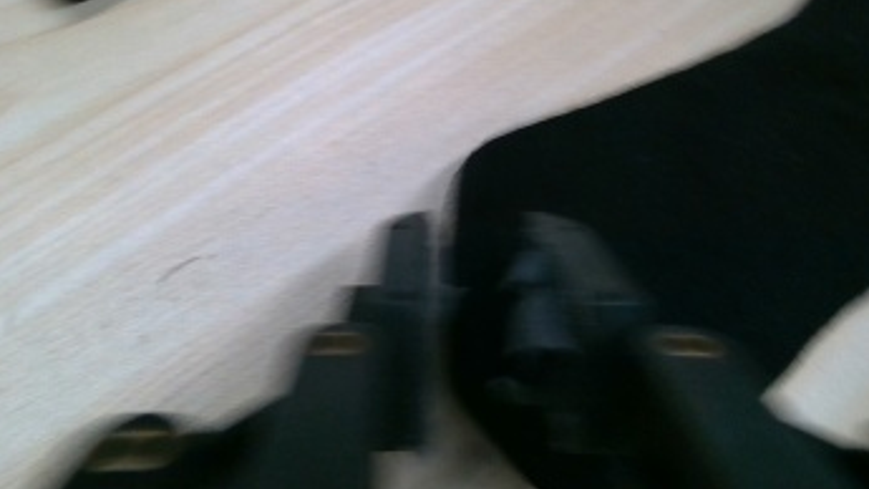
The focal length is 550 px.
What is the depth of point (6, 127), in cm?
12.2
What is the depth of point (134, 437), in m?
0.061
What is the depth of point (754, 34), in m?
0.176
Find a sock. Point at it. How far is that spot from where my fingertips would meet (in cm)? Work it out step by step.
Where the fingertips would meet: pixel (477, 268), depth: about 11.4 cm
Sock: pixel (759, 177), depth: about 14.9 cm
Forward = object depth - fingertip depth = 14.9 - 11.4 = 3.5 cm
Right of the fingertips: about 8.0 cm
Down from the fingertips: about -2.2 cm
Distance = sqrt(forward^2 + right^2 + down^2) = sqrt(3.5^2 + 8.0^2 + (-2.2)^2) = 9.0 cm
